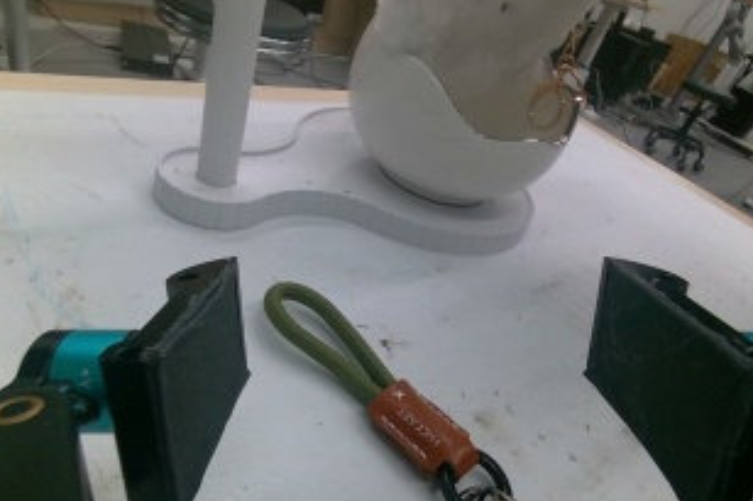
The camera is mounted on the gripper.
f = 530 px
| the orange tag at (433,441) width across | 2 centimetres |
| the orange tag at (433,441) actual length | 4 centimetres |
